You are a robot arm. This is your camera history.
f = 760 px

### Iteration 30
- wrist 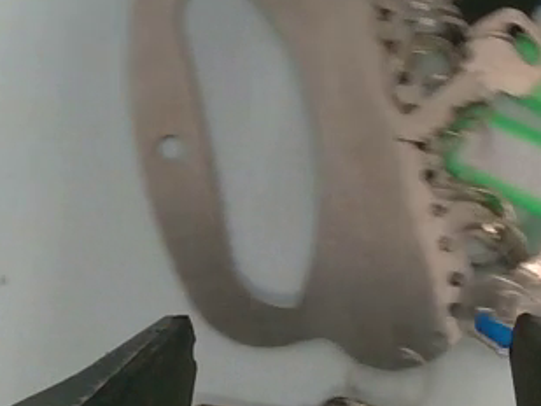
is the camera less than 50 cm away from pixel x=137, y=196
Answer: yes
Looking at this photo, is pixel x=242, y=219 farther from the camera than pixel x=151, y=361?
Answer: yes
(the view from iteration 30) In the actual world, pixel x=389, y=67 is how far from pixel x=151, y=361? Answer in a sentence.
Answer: I'd say 13.4 cm.
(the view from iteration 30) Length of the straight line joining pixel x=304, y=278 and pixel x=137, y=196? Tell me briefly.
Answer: Around 5.3 cm, point to point.

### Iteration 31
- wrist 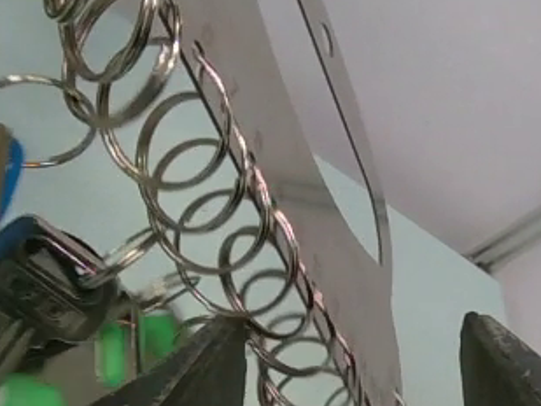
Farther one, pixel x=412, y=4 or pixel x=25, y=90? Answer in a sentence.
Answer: Pixel x=412, y=4, it's more distant.
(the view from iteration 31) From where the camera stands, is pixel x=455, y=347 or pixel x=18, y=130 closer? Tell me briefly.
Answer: Closer: pixel x=18, y=130

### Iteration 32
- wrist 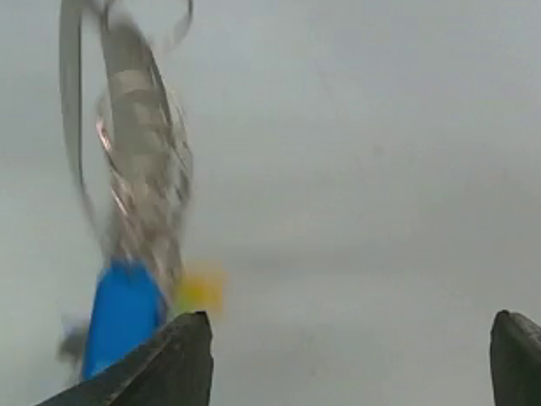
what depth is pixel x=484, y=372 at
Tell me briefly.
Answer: Somewhere near 45.0 cm.
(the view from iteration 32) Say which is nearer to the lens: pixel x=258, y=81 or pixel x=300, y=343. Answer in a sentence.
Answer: Pixel x=300, y=343 is closer to the camera.

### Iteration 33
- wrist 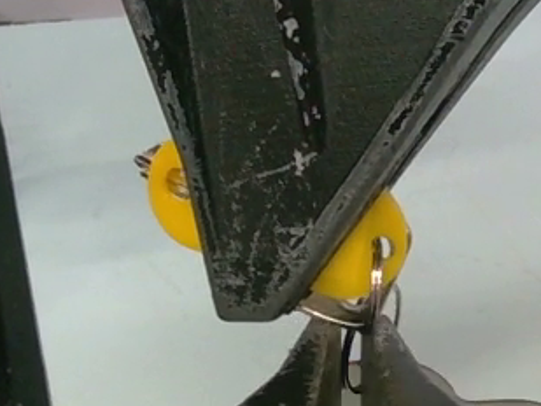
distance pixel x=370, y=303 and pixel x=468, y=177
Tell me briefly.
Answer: Straight line: 45.6 cm.
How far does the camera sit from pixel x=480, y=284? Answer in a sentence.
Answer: I'd estimate 48.1 cm.
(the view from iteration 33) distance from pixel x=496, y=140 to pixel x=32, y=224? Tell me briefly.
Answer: 35.3 cm
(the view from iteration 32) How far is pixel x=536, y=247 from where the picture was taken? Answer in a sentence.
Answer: It's roughly 53.0 cm from the lens.
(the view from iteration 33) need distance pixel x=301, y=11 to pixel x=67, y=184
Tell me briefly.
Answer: Around 44.2 cm, point to point.
